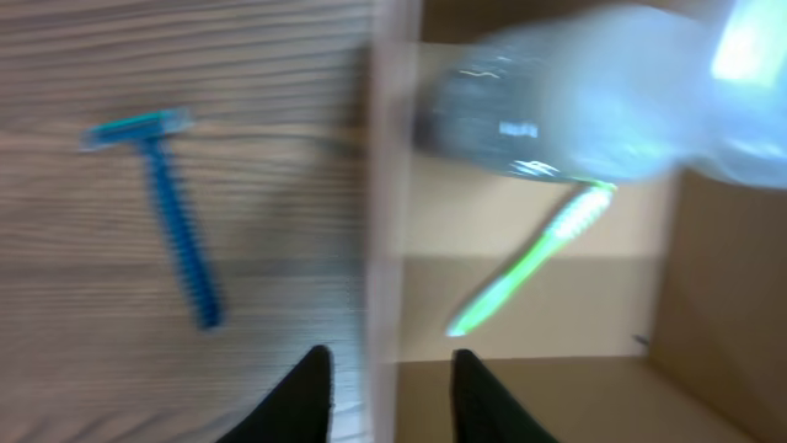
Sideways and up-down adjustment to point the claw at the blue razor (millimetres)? The gripper is lined up with the blue razor once it moves 127 millimetres to the left and 26 millimetres up.
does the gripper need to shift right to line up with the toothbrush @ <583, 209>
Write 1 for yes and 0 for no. 1
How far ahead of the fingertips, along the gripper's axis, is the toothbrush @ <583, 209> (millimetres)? Only counting the approach direction, the toothbrush @ <583, 209> is forward of the fingertip plane by 143 millimetres.
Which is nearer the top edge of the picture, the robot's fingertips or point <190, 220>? Point <190, 220> is nearer the top of the picture than the robot's fingertips.
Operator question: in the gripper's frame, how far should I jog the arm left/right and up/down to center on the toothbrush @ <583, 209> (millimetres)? To line the gripper up with the toothbrush @ <583, 209> in its own frame, it should move 111 millimetres to the right and 24 millimetres down.
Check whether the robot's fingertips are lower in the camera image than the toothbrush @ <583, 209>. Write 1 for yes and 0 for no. 1.
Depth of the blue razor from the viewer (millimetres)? Relative to the camera, the blue razor sits at a depth of 200 millimetres.
